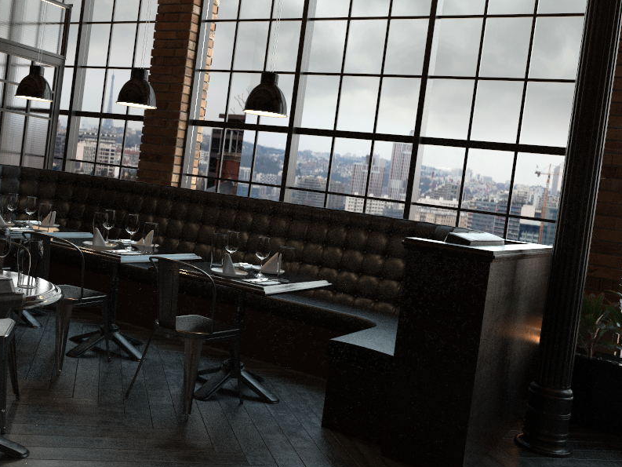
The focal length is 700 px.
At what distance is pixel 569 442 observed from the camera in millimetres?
4410

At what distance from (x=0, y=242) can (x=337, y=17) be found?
4.20m

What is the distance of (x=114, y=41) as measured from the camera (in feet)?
24.9

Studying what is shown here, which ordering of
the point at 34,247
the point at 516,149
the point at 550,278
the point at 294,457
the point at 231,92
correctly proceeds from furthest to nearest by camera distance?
1. the point at 231,92
2. the point at 516,149
3. the point at 550,278
4. the point at 294,457
5. the point at 34,247

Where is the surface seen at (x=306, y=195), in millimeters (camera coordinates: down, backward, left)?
(-356, -6424, 45)

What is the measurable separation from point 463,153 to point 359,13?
1.60 meters

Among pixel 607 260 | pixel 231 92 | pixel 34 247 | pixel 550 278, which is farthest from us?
pixel 231 92

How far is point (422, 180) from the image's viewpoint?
5.90 m

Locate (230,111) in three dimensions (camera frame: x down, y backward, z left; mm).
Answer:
(-1207, -6836, 802)

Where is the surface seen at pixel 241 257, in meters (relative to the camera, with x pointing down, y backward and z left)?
(0.20, -5.98, 0.59)

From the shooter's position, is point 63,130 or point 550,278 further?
point 63,130

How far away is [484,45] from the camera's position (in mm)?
5660

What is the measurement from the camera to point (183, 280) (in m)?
5.64

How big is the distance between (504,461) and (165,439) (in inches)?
72.7

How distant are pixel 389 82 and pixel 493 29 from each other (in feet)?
3.13

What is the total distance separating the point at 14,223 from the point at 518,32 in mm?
4343

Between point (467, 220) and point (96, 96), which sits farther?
point (96, 96)

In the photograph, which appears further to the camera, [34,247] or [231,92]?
[231,92]

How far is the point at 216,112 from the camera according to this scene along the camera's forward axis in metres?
6.91

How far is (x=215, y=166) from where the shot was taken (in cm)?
692

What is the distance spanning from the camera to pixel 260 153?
6667 millimetres

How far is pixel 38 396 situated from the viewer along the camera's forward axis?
3.85m

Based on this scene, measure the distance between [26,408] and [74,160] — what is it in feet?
15.4
